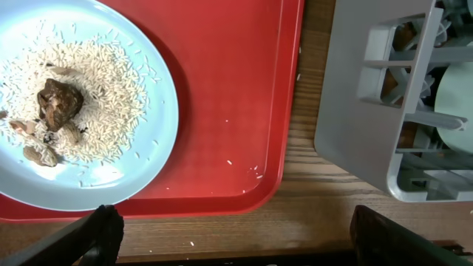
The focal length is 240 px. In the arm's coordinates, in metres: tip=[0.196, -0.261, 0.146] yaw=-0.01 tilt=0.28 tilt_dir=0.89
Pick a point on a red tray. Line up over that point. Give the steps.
Red tray: pixel (225, 41)
Where the gripper would land: (208, 131)
Gap right in the image ~ 0.017 m
Gap up in the image ~ 0.085 m
Image right, in the arm's axes = (cos(yaw), sin(yaw)) = (cos(-0.01), sin(-0.01)) = (1.000, -0.010)
Image up, in the arm's axes = (-sin(yaw), cos(yaw)) = (0.010, 1.000)
Move = gap right * image right + gap up * image up = 0.017 * (1.000, -0.010) + 0.085 * (0.010, 1.000) = (0.018, 0.085) m
Target = tip + move = (0.196, -0.261) + (0.018, 0.085) = (0.214, -0.176) m
Length of the move = sqrt(0.018**2 + 0.085**2) = 0.087 m
Already lined up (within 0.02 m)? 0.087 >= 0.02, so no
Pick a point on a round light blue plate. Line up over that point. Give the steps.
Round light blue plate: pixel (52, 188)
Where the gripper would land: (208, 131)
Gap right in the image ~ -0.148 m
Gap up in the image ~ -0.051 m
Image right, in the arm's axes = (cos(yaw), sin(yaw)) = (cos(-0.01), sin(-0.01)) = (1.000, -0.010)
Image up, in the arm's axes = (-sin(yaw), cos(yaw)) = (0.010, 1.000)
Move = gap right * image right + gap up * image up = -0.148 * (1.000, -0.010) + (-0.051) * (0.010, 1.000) = (-0.149, -0.050) m
Target = tip + move = (0.196, -0.261) + (-0.149, -0.050) = (0.047, -0.311) m
Length of the move = sqrt((-0.149)**2 + (-0.050)**2) = 0.157 m
Already lined up (within 0.02 m)? 0.157 >= 0.02, so no
